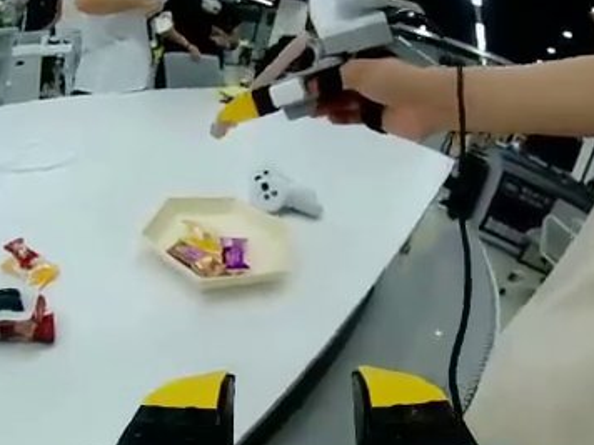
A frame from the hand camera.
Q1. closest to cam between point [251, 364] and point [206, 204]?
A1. Point [251, 364] is closest.

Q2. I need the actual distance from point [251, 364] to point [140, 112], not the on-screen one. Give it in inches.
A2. 37.6 in or so.

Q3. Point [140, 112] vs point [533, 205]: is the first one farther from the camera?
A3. no

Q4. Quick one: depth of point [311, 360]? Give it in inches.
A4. I'd say 14.3 in.

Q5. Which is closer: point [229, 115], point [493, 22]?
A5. Point [229, 115], I think.

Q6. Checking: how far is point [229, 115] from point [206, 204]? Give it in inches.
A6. The distance is about 9.6 in.

